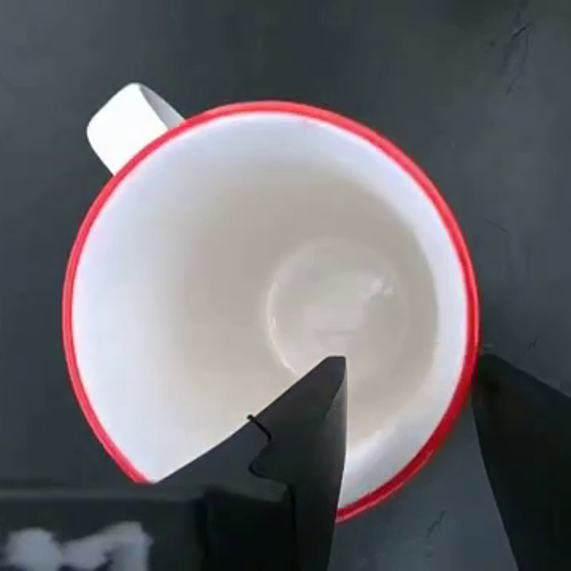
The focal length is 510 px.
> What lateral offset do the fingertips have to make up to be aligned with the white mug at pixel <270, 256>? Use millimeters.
About 36 millimeters to the left, I think.
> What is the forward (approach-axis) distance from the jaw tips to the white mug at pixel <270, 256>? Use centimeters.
Something like 4.8 centimeters.
